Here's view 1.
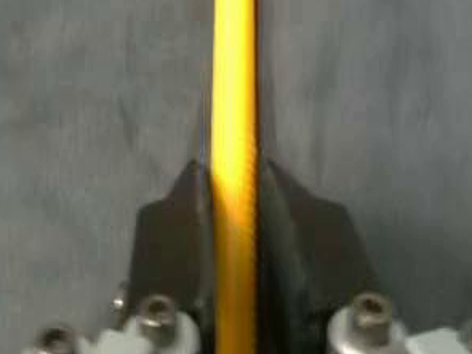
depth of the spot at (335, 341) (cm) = 8.6
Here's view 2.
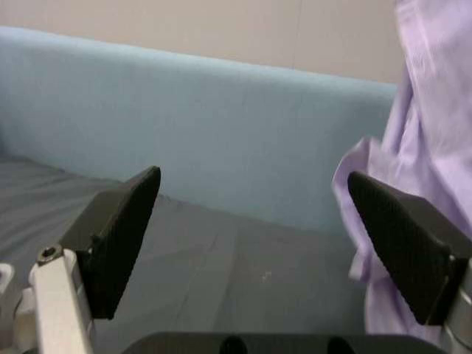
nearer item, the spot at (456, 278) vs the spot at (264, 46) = spot at (456, 278)
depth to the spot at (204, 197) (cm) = 84.8
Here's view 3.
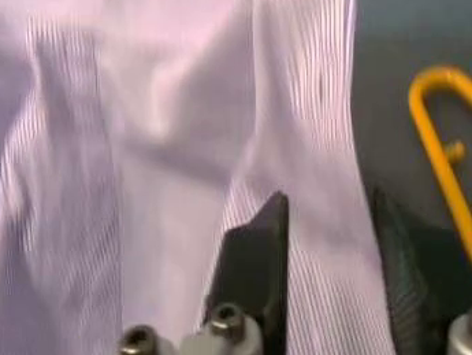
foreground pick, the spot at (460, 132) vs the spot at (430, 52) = spot at (460, 132)
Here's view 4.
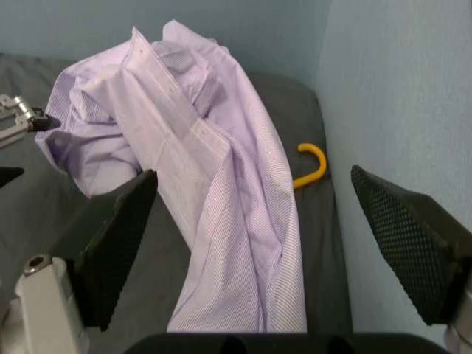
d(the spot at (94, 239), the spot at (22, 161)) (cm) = 52.4
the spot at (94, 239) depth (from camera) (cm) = 7.4
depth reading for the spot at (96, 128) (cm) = 36.1
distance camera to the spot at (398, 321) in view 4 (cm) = 23.2
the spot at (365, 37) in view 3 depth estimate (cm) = 46.5
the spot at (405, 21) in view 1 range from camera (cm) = 14.7
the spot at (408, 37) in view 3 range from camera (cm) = 44.8
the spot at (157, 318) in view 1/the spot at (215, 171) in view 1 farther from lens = spot at (215, 171) in view 1
